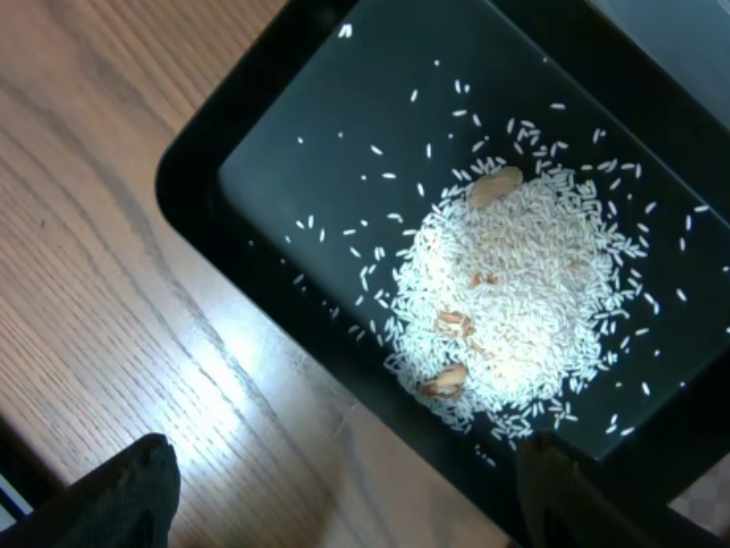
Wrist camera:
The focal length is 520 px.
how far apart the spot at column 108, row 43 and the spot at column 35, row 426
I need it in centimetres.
22.0 cm
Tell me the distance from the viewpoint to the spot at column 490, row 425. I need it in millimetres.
271 mm
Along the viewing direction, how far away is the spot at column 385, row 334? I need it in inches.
10.6 in
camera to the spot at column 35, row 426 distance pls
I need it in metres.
0.291 m
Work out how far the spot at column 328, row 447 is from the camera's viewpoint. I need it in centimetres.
28.2 cm
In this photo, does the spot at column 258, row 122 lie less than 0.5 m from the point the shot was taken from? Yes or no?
yes
